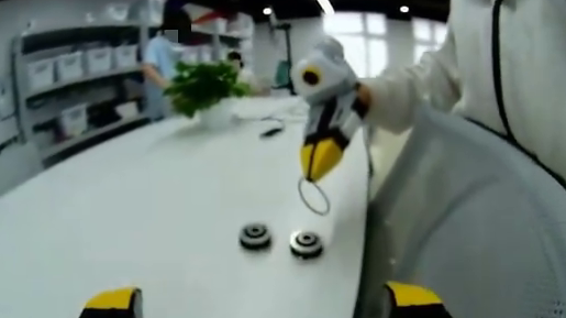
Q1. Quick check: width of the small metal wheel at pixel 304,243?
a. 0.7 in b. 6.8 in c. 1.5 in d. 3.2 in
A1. c

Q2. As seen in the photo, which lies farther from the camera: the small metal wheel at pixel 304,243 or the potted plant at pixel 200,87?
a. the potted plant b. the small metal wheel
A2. a

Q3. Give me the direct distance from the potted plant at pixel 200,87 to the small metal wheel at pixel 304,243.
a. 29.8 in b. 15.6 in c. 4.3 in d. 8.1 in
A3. a

